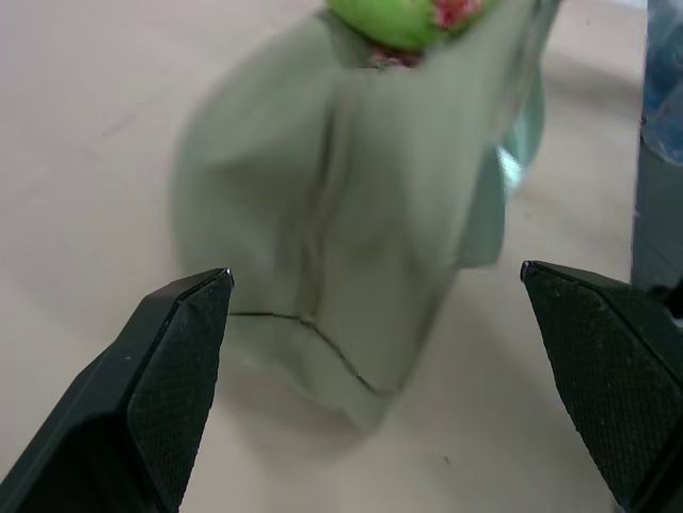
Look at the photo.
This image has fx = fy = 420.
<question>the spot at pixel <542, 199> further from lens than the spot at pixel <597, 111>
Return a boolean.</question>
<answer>false</answer>
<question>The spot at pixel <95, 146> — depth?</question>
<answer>~30.9cm</answer>
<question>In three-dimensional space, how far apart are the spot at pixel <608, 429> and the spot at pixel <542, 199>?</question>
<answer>~28.1cm</answer>
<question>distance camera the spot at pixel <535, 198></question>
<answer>~32.0cm</answer>
